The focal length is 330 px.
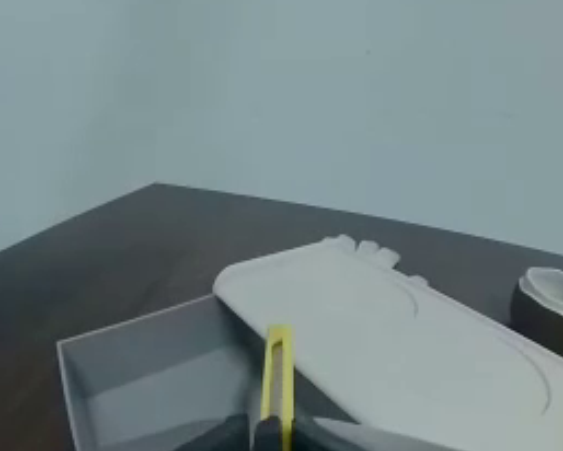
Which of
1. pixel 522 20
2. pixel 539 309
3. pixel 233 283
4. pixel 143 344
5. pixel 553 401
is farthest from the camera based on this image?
pixel 522 20

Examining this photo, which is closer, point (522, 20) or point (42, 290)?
point (42, 290)

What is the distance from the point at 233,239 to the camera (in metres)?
0.538

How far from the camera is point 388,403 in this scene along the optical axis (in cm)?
16.5

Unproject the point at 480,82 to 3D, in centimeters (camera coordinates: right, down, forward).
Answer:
(40.0, -29.2, 59.2)

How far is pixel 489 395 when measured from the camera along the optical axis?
169 mm

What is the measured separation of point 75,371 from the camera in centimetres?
19.2

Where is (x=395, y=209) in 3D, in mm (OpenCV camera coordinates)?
(253, -38, 717)

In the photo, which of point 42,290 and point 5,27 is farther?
point 5,27

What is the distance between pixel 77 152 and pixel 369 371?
930mm

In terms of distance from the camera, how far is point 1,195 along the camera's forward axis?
0.652 meters

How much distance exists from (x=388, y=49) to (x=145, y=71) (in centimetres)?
55.3

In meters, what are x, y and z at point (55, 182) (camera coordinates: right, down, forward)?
(-0.603, -0.123, 0.782)

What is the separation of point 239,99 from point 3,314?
60.6 centimetres

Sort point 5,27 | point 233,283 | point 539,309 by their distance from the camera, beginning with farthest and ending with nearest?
point 5,27 → point 539,309 → point 233,283

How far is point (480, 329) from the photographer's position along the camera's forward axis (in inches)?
8.71

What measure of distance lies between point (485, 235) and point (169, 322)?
70.8 cm

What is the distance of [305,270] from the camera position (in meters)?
0.282

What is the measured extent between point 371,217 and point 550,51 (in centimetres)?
52.3

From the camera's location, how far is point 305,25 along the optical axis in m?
0.632

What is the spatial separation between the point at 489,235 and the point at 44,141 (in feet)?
3.623

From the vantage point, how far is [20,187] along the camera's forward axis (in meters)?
0.698

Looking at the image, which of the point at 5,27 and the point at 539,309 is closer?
the point at 539,309
